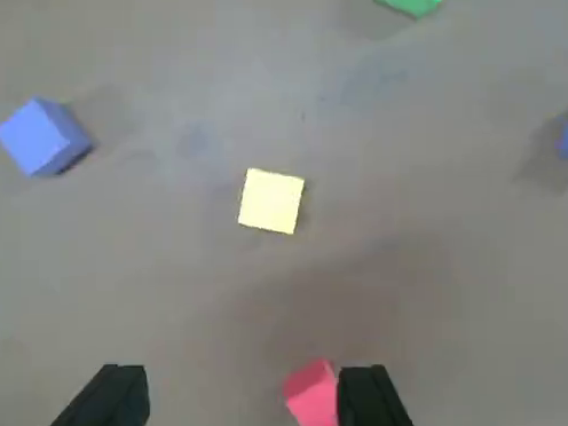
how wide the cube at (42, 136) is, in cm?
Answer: Roughly 8.2 cm.
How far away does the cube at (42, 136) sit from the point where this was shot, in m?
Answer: 0.467 m, roughly.
